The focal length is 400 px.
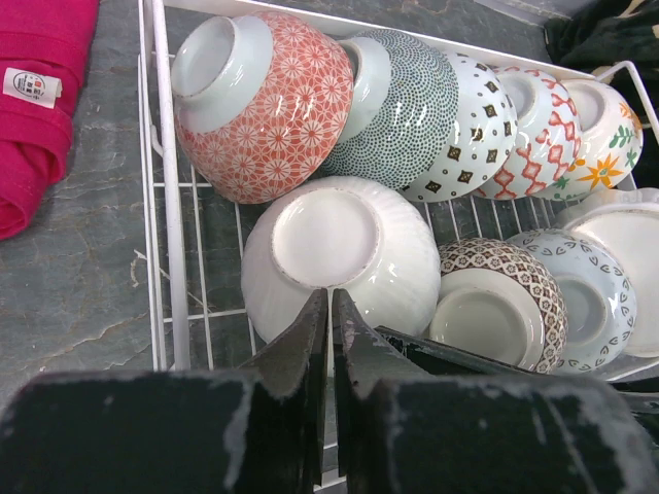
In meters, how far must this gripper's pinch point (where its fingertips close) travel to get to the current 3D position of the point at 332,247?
0.044

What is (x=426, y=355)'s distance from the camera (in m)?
0.141

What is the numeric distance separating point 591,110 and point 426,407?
38.0cm

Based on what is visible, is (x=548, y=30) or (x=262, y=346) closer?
(x=262, y=346)

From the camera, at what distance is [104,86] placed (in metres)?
0.291

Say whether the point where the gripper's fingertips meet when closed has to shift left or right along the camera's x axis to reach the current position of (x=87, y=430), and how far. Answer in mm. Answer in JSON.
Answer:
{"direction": "left", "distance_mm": 17}

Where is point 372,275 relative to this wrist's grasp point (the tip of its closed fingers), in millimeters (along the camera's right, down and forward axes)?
(19, -6, 36)

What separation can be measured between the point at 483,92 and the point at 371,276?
158mm

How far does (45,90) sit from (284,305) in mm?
206

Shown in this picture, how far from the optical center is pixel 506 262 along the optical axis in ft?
0.796

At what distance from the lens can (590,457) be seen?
0.030 meters

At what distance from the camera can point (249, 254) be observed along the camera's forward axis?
20.6 centimetres

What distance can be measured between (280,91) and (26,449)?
0.187m

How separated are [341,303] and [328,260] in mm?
60

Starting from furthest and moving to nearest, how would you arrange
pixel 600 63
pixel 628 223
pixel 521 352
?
pixel 600 63, pixel 628 223, pixel 521 352

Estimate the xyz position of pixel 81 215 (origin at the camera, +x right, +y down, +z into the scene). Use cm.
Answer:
(-16.7, -2.0, 26.2)

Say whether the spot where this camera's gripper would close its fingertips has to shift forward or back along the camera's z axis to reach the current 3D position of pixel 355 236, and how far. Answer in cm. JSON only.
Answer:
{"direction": "forward", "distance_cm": 4.1}

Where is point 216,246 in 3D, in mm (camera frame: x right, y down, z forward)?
(-87, 0, 295)

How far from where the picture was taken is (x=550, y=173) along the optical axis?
307 mm

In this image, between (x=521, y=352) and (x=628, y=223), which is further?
(x=628, y=223)

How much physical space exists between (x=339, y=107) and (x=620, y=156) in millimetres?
267

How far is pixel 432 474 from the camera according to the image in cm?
3.1

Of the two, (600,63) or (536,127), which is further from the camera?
(600,63)

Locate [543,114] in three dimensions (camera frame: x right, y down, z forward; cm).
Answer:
(15.1, -9.6, 28.9)

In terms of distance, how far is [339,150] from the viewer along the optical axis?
0.239m

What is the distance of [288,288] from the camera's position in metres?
0.187

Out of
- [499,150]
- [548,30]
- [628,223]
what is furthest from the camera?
[548,30]
